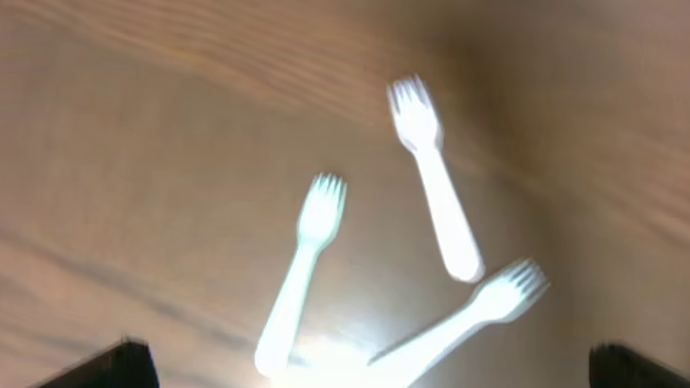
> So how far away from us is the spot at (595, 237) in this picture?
About 353 mm.
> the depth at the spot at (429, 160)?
Somewhere near 369 mm.
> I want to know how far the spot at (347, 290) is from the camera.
371 mm or so.
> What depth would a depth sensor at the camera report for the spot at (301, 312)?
It's about 374 mm away.
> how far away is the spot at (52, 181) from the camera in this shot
The depth is 404 mm.
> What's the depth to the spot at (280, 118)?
385 mm.
